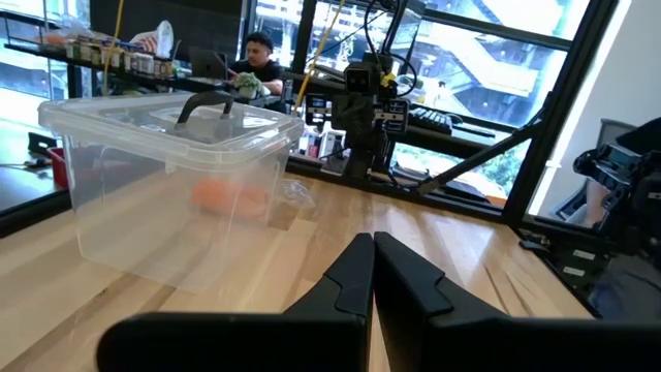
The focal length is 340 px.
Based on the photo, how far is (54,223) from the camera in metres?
0.384

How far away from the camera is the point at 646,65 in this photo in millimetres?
2685

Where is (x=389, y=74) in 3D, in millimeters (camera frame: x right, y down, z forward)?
(101, -205, 597)

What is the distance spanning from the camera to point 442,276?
0.233ft

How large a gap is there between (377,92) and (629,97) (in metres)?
3.323

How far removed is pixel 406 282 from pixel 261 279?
0.321m

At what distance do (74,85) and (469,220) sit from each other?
118.83 inches

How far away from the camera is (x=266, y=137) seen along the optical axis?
33.7cm

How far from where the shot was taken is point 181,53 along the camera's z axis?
3.136m

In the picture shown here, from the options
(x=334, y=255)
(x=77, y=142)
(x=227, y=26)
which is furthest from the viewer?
(x=227, y=26)

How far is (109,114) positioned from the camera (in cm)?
33.5

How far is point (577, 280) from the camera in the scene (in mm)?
775

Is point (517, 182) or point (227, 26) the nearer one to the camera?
point (517, 182)

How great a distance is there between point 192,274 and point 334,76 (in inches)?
16.58

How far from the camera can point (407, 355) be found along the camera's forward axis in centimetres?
6.8

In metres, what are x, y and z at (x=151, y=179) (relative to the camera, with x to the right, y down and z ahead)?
(-0.164, -0.009, 0.298)

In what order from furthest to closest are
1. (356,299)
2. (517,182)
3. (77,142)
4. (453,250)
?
(517,182) > (453,250) > (77,142) > (356,299)

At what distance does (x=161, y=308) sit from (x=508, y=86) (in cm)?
337.7

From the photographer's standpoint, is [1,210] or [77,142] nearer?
[77,142]

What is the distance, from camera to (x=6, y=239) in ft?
1.131

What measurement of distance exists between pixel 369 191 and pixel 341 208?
0.133 metres

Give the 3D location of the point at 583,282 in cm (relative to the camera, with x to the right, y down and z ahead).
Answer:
(58.8, 21.9, 77.9)

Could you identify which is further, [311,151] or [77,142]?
[311,151]
